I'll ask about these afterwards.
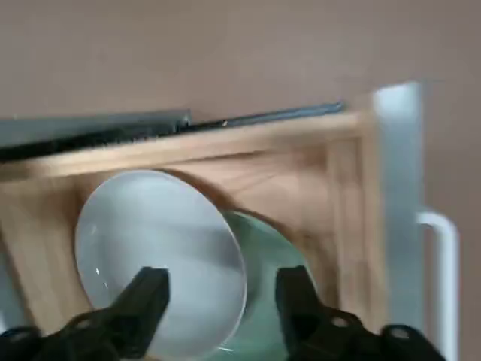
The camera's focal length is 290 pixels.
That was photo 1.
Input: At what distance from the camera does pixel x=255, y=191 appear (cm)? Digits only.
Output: 28.5
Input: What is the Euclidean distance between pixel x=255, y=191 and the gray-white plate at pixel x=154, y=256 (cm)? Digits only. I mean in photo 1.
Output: 12.7
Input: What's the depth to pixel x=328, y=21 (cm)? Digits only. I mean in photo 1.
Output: 37.9
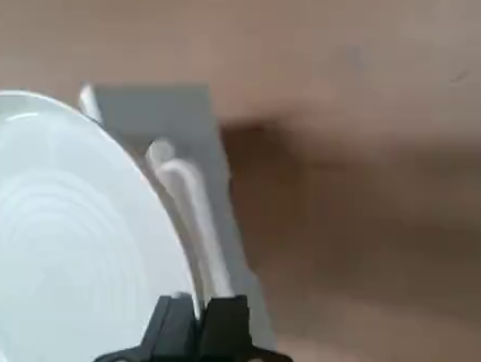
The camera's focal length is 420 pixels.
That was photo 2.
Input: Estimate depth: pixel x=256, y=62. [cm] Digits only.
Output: 58.0
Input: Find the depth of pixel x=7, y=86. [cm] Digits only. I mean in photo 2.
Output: 101.1
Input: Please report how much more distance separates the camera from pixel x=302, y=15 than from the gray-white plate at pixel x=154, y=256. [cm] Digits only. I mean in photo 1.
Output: 8.1
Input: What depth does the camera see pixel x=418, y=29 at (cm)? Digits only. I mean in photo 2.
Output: 45.2
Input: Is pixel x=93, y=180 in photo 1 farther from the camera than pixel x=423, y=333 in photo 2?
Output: no
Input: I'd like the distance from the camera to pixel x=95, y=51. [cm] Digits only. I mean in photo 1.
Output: 45.6
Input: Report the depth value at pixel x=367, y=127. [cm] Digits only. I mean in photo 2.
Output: 50.6
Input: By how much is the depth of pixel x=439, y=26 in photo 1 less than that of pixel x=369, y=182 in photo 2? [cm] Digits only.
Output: 16.1
